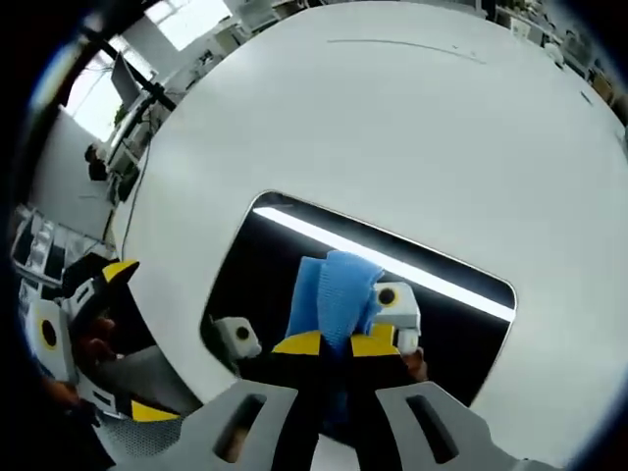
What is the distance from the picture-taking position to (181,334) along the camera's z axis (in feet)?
0.565

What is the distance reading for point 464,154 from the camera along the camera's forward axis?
142 millimetres

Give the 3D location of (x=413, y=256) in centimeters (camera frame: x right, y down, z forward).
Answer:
(5.7, 1.1, 12.9)

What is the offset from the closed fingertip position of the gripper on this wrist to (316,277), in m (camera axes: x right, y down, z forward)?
(-0.018, -0.034, -0.009)

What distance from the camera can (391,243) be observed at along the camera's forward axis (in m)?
0.136

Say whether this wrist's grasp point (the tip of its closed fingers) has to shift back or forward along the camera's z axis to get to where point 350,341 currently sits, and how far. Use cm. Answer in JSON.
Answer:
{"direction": "back", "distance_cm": 3.3}

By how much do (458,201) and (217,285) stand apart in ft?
0.708

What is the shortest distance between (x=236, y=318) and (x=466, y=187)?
21.6 centimetres

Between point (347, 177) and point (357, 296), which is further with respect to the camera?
point (347, 177)

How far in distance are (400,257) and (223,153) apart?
0.240 m

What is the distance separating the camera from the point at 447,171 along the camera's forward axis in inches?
5.63

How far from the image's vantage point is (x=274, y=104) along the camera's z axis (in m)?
0.228

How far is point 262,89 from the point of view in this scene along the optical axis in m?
0.254

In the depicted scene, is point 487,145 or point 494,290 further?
point 487,145

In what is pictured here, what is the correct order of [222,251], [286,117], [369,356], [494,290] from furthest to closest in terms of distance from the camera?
1. [286,117]
2. [222,251]
3. [494,290]
4. [369,356]

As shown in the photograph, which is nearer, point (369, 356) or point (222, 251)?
point (369, 356)

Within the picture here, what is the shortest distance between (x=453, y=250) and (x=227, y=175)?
23.5 cm

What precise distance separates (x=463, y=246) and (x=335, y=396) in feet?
0.419

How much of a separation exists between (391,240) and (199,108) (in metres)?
0.467

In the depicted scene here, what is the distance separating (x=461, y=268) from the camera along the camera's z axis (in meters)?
0.117

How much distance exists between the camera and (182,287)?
0.187 m

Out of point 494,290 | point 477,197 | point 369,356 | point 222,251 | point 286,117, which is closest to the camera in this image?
point 369,356

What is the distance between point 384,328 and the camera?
0.379 ft

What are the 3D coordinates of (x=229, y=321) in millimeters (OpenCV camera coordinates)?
(-85, 70, 154)

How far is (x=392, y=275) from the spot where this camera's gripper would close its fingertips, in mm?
44

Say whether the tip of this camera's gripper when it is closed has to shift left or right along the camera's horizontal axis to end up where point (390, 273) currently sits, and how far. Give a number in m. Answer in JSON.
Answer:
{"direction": "right", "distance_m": 0.030}

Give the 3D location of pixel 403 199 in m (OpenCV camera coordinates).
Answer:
(0.057, -0.030, 0.148)
